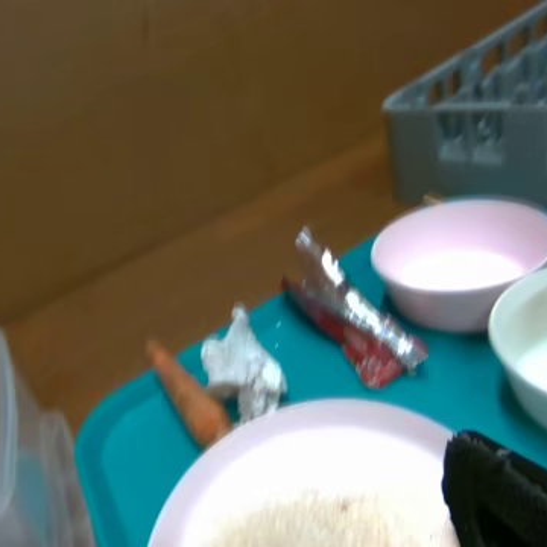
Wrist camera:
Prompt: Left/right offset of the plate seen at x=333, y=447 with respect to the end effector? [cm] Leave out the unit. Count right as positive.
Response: +7.3

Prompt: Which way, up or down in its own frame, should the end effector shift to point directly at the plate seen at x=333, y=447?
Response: down

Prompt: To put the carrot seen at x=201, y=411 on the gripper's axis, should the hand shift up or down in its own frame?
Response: down

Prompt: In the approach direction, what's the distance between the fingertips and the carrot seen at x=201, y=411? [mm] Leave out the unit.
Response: 183

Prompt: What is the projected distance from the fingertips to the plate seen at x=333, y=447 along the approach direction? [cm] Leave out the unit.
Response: 14.7

